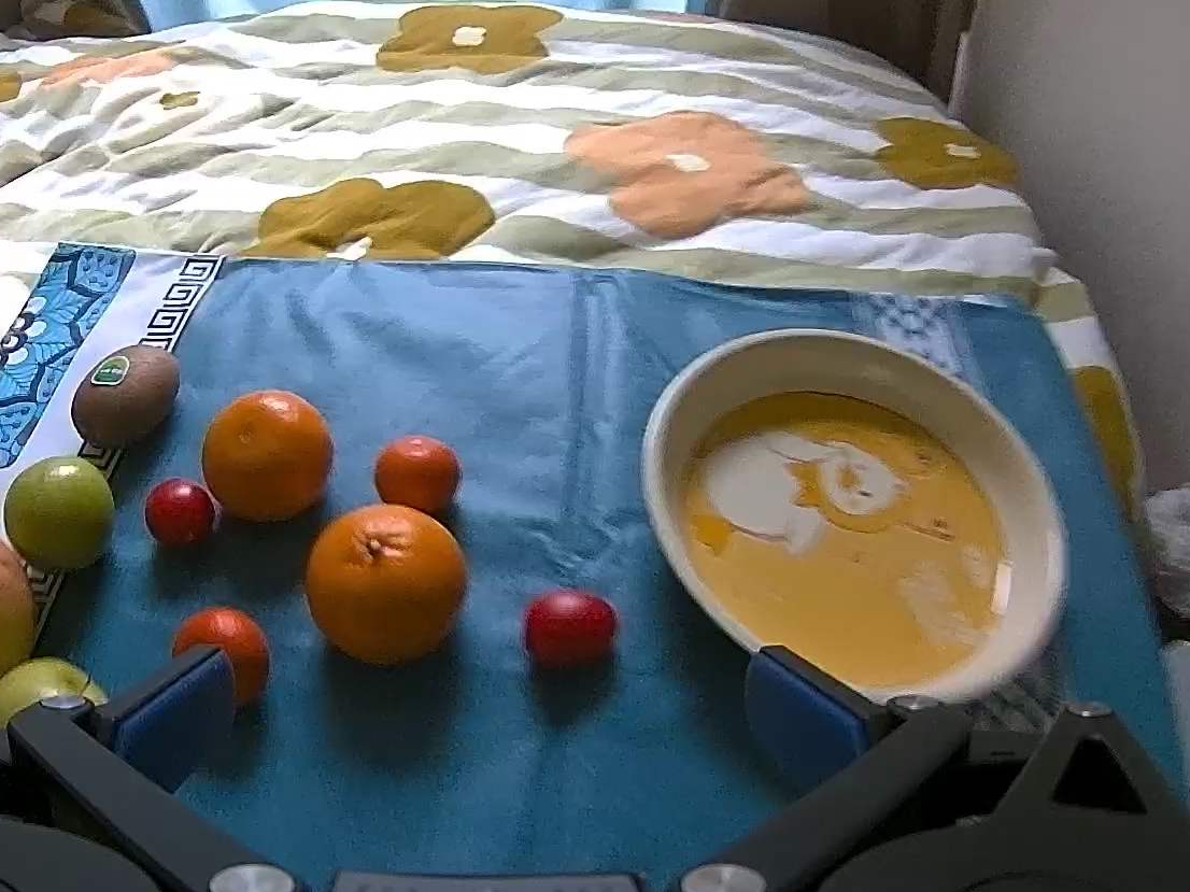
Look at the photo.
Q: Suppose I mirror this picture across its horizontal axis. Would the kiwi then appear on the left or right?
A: Left
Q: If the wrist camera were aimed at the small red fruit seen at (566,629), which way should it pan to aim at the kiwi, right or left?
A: Left
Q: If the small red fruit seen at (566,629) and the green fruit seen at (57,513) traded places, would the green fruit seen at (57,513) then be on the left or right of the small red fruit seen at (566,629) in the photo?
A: Right
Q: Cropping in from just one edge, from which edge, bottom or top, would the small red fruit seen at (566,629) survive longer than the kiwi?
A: Top
